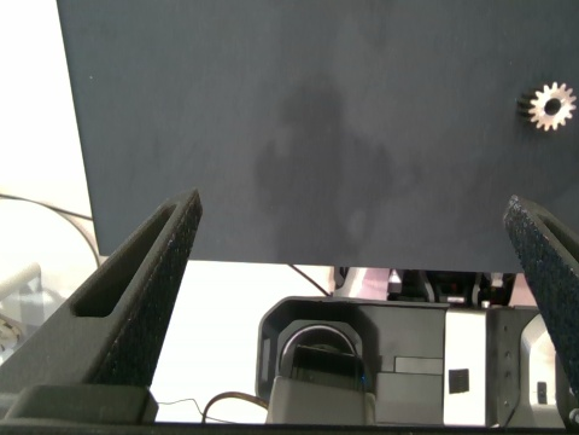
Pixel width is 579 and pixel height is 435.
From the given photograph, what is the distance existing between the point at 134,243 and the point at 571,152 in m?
0.42

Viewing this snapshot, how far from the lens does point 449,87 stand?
14.13 inches

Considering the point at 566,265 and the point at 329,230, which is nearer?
the point at 566,265

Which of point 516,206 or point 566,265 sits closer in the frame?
point 566,265

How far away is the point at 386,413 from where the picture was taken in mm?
479

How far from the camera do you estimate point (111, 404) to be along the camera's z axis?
2.52 inches

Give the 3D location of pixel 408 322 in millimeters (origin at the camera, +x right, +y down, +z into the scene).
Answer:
(150, 131, 480)

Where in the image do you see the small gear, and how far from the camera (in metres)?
(551,106), 0.342 metres

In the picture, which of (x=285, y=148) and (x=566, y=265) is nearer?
(x=566, y=265)

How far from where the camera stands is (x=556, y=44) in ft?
1.11

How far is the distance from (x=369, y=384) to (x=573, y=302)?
43.8cm

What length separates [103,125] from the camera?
40.0cm

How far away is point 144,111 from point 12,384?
1.187 feet

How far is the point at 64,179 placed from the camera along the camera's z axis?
1.12m

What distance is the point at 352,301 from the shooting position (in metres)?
0.49

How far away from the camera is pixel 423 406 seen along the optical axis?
473mm

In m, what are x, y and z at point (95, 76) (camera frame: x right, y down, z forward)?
(-0.183, -0.134, 0.385)

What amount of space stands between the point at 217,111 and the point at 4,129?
3.271 feet
